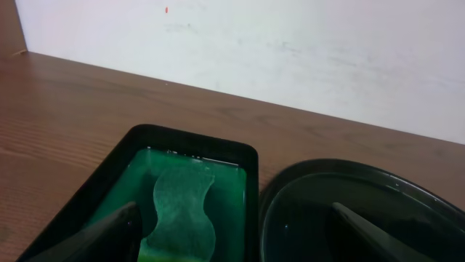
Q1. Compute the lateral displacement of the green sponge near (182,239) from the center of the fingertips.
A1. 50 mm to the left

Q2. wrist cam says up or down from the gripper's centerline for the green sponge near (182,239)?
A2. down

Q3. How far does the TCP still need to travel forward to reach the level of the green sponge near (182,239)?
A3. around 86 mm

